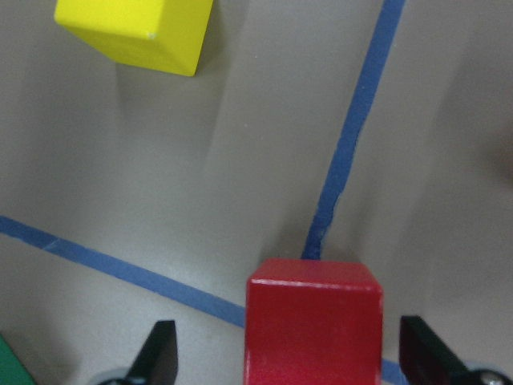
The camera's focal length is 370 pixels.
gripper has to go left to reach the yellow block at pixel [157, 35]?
yes

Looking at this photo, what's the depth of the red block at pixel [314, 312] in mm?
around 135mm

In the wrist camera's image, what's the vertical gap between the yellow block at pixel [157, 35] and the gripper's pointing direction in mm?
up by 121mm

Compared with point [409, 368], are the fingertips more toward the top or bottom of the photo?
top

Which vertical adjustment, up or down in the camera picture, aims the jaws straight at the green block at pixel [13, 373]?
down

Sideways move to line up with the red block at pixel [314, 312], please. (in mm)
right by 9mm

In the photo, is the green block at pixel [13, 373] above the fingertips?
no

